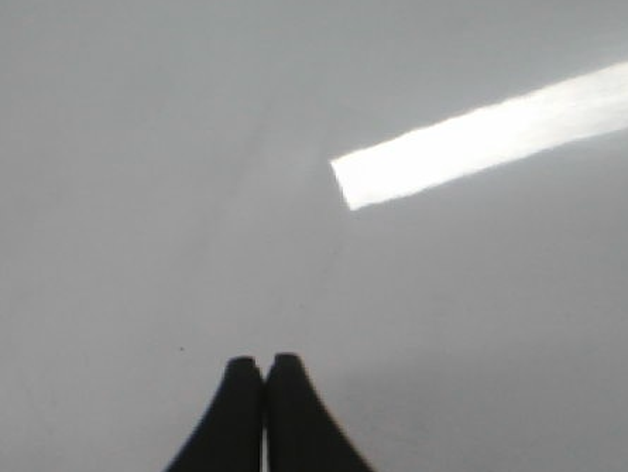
From the camera, how far is pixel <529, 10>? Reply in plain English. -> Roughly 21.8 cm.
From the camera, how far is pixel <109, 72>? Reply in plain English. -> Roughly 26.7 cm.
From the camera, how far is pixel <617, 14>? Reply in plain English. -> Roughly 20.9 cm.
From the camera, how far is pixel <560, 125>? Reply in plain English. -> Roughly 20.3 cm.
From the camera, how far is pixel <0, 14>? Reply in plain English. -> Roughly 29.6 cm.
From the camera, how far is pixel <113, 92>? Reply in plain English. -> Roughly 26.4 cm.
How far do you reckon pixel <529, 10> is from pixel <0, 14>? Reply in plain English. -> It comes to 22.1 cm.
i need the depth for pixel <535, 315>
Reply in plain English. -> Roughly 19.0 cm from the viewpoint.
